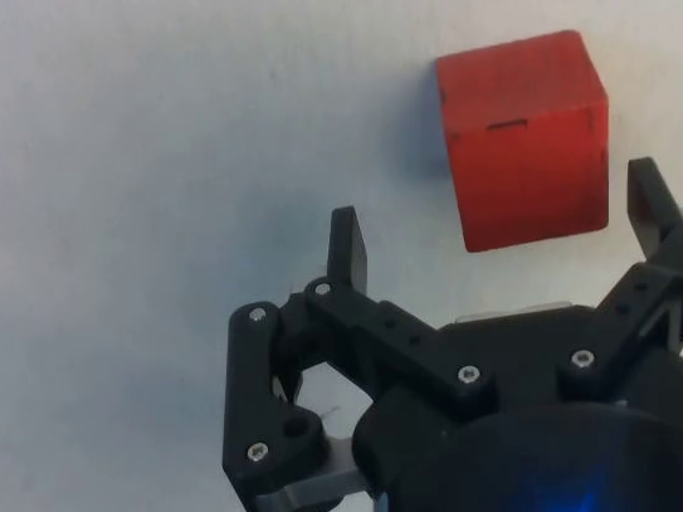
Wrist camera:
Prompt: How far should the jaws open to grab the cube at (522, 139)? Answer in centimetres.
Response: Around 4.9 cm across.

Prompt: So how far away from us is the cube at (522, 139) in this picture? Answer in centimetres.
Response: I'd estimate 23.3 cm.

